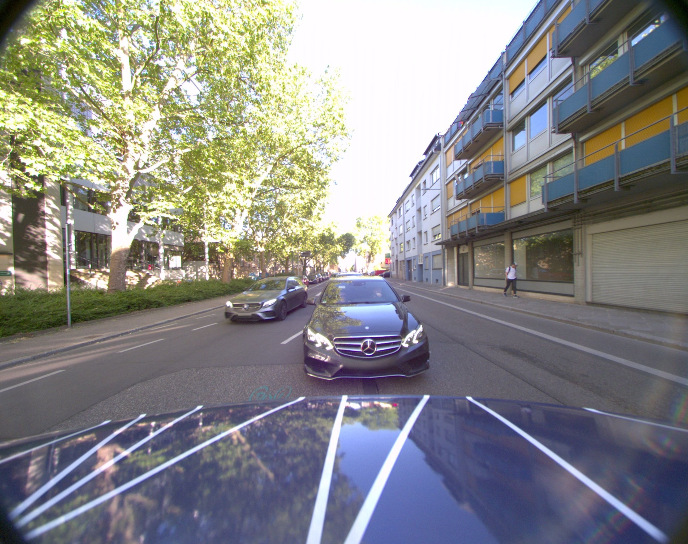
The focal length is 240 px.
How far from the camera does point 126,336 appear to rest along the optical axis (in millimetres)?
7273

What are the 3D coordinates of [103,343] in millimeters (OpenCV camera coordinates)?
(-6647, 1884, 6640)

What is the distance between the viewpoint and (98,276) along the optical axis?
16.3 m

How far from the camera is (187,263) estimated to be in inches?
1609

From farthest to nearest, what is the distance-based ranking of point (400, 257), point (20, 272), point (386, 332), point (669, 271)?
point (400, 257), point (20, 272), point (669, 271), point (386, 332)

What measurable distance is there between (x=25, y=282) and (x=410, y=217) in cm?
3390

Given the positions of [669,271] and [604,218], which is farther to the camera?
[604,218]

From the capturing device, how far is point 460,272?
1877cm

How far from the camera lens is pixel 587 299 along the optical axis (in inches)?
347

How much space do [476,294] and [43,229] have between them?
25.0 meters

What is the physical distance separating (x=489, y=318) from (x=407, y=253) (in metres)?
27.8

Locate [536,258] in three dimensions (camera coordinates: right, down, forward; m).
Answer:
(13.24, -1.11, 16.72)

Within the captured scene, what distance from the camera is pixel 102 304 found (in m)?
9.03

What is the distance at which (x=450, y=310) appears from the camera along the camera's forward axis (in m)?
10.3

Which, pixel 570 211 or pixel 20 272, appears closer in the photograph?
pixel 570 211

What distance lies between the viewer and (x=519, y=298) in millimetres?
11963

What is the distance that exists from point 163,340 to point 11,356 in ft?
9.22

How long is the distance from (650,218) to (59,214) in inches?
1051

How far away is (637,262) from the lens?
23.9 ft

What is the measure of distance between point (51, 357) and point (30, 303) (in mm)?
3985

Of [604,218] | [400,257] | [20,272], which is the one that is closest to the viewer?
[604,218]

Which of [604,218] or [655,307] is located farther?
[604,218]

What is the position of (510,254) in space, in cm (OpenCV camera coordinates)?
(881, -105, 1286)
